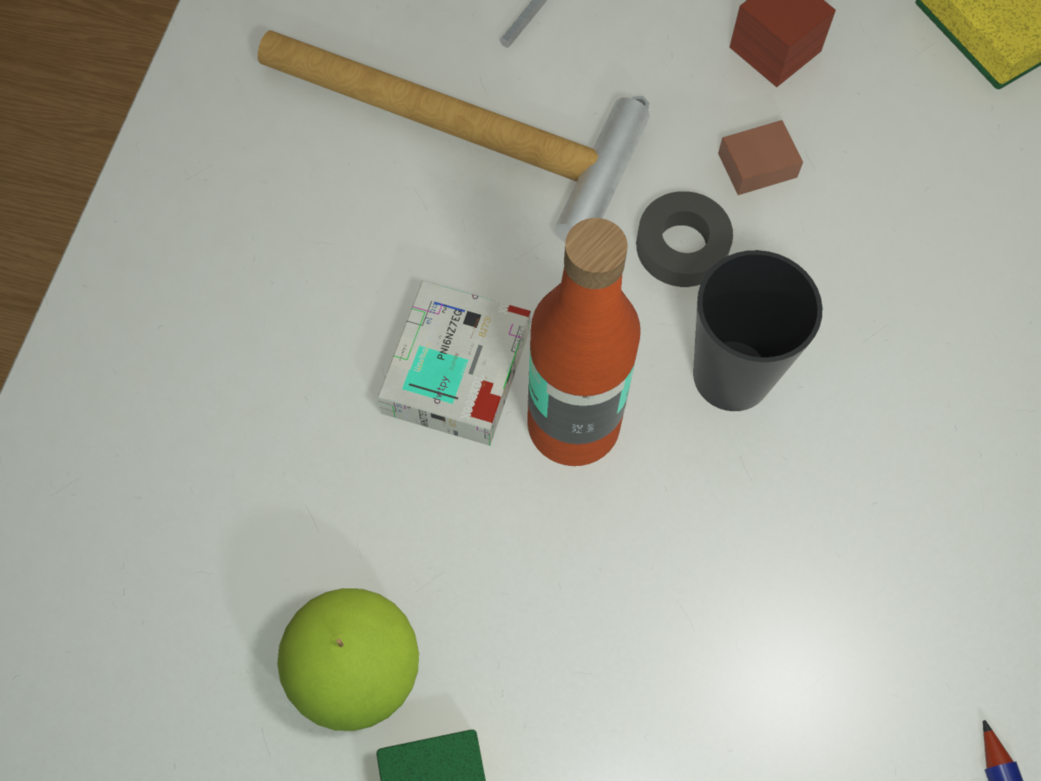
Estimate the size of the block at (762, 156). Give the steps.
Actual size ≈ 5.1 cm
Endpoints: (724, 168), (795, 146)
Apparent size = √((795 − 724)² + (168 − 146)²) = 74 px
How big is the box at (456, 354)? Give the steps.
Actual size ≈ 9.0 cm
Endpoints: (432, 428), (476, 296)
Apparent size = √((476 − 432)² + (428 − 296)²) = 139 px
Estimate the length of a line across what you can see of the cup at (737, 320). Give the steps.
Actual size ≈ 7.0 cm
Endpoints: (699, 288), (791, 365)
Apparent size = √((791 − 699)² + (365 − 288)²) = 120 px
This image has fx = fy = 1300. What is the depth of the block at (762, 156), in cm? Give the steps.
Depth = focal length × actual size / apparent size = 1300 × 5.1 / 74 = 89.6 cm
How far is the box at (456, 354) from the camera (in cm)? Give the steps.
Depth = focal length × actual size / apparent size = 1300 × 9.0 / 139 = 84.2 cm
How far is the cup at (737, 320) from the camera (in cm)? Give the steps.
Depth = focal length × actual size / apparent size = 1300 × 7.0 / 120 = 75.8 cm
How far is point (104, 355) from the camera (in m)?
0.851
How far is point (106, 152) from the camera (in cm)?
195.5
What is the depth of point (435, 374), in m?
0.816
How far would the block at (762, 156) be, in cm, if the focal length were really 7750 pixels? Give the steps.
Depth = focal length × actual size / apparent size = 7750 × 5.1 / 74 = 534.1 cm
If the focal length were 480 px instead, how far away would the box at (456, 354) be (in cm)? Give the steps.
Depth = focal length × actual size / apparent size = 480 × 9.0 / 139 = 31.1 cm
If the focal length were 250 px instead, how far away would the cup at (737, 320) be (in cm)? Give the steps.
Depth = focal length × actual size / apparent size = 250 × 7.0 / 120 = 14.6 cm
